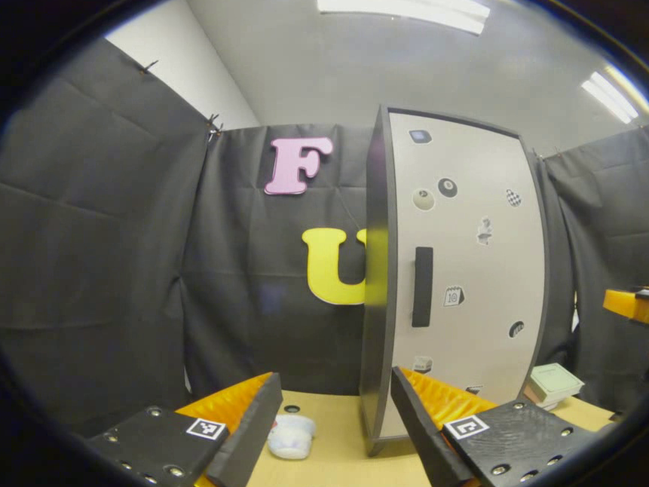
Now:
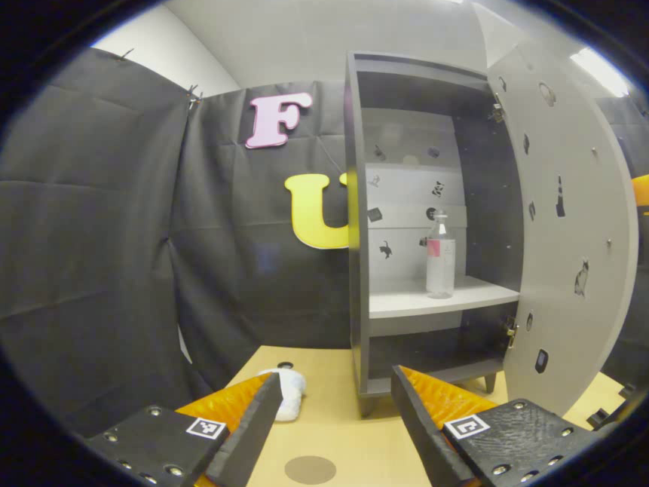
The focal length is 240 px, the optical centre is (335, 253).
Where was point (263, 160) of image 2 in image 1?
[281, 209]
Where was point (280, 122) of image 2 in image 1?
[299, 168]
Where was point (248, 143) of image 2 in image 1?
[266, 188]
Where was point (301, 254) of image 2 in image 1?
[314, 308]
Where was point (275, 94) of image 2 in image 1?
[296, 136]
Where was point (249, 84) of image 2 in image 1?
[270, 121]
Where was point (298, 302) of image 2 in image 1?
[308, 352]
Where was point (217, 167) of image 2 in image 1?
[234, 210]
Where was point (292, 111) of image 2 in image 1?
[313, 158]
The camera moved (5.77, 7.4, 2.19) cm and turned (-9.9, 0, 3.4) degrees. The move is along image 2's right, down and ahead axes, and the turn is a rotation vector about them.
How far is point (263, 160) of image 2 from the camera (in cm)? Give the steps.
Same point in image 1: (281, 209)
Lens distortion: too large to triangulate
Depth ~ 88.9 cm
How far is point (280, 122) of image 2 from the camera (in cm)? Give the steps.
Same point in image 1: (299, 168)
Lens distortion: too large to triangulate
Depth ~ 90.0 cm
